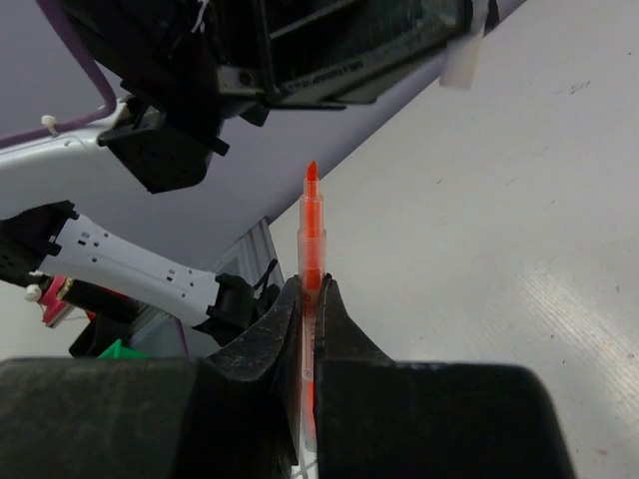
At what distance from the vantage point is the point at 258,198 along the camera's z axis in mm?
815

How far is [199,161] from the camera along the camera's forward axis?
27.7 centimetres

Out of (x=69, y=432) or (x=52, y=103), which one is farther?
(x=52, y=103)

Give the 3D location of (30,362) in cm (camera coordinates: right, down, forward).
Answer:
(-2.6, 1.1, 3.4)

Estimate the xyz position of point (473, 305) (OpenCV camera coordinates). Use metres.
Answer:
(0.171, 0.080, 0.458)

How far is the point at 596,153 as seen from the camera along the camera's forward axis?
1.510ft

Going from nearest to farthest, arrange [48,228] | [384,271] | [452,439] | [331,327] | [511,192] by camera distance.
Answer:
1. [452,439]
2. [331,327]
3. [48,228]
4. [511,192]
5. [384,271]

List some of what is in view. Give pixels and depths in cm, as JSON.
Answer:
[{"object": "orange pen", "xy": [311, 225], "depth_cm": 13.1}]

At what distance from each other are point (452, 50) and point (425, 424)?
0.12 m

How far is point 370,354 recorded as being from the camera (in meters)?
0.08

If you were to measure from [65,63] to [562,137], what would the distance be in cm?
69.4

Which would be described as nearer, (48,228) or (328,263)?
(48,228)

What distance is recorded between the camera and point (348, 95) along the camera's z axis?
0.17 metres

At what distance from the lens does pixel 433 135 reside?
0.65 meters

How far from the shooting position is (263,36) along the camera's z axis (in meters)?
0.16

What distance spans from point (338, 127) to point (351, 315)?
0.39m

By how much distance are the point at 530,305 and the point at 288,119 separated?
1.694 ft

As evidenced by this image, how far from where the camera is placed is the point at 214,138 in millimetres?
275
